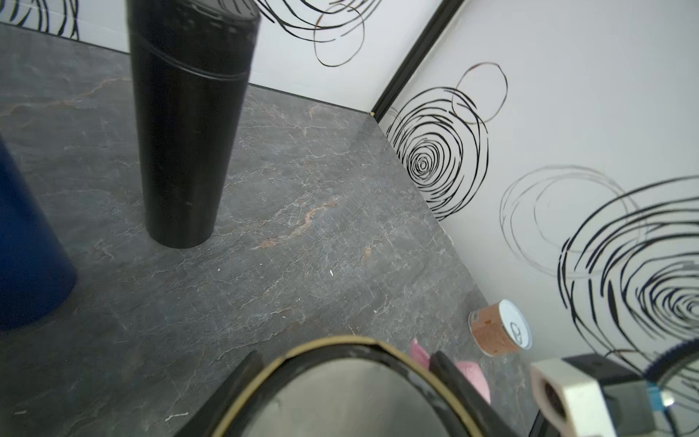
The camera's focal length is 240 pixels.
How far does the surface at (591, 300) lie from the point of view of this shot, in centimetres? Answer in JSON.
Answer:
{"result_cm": 43.8}
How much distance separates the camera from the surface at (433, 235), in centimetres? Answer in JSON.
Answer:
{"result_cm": 53.8}
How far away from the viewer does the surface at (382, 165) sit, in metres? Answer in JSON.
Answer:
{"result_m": 0.583}
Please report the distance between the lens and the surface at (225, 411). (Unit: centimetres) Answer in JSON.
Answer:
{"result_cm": 6.6}
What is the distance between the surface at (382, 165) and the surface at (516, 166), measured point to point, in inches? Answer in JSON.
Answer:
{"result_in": 10.9}
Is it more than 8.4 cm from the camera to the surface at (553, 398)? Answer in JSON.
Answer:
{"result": true}
